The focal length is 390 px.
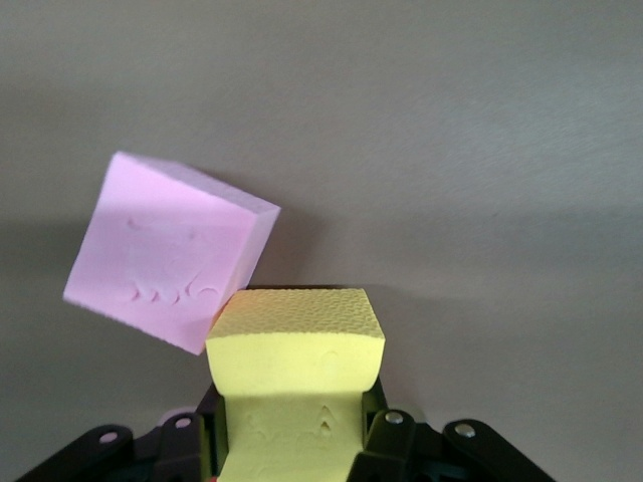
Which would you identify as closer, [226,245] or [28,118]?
[226,245]

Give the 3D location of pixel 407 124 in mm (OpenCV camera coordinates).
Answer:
(43, -61, 199)

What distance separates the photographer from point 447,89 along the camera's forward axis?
0.197 meters

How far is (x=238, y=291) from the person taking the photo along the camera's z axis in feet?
0.588

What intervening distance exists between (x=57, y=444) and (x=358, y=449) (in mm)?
200

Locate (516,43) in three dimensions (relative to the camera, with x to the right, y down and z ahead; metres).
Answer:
(0.097, -0.100, 0.193)

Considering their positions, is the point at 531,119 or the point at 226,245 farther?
the point at 531,119

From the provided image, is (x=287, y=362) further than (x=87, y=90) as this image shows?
No

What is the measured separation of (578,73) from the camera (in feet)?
0.634

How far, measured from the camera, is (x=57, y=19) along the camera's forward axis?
19.9 cm

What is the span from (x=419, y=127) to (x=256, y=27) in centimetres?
9.7

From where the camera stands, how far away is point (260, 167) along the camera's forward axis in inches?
8.03

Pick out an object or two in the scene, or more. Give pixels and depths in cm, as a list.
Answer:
- yellow block [295,346]: 12.9 cm

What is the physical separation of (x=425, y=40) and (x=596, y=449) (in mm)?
242

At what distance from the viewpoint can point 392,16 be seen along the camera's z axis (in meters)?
0.193

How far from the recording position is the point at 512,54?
0.635 feet

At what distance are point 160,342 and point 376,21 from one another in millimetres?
207

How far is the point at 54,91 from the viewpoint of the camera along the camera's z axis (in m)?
0.204
